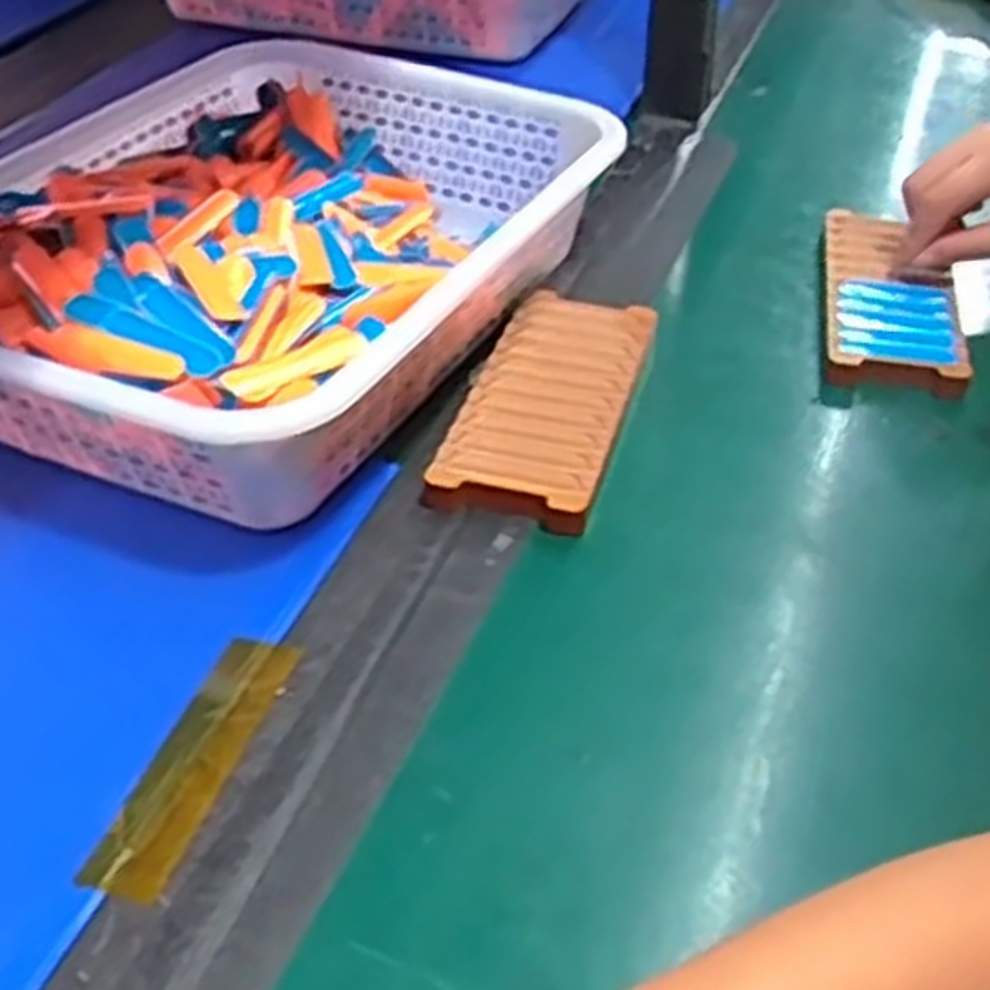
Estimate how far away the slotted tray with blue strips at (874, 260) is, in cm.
73.4
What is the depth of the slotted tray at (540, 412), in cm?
61.3
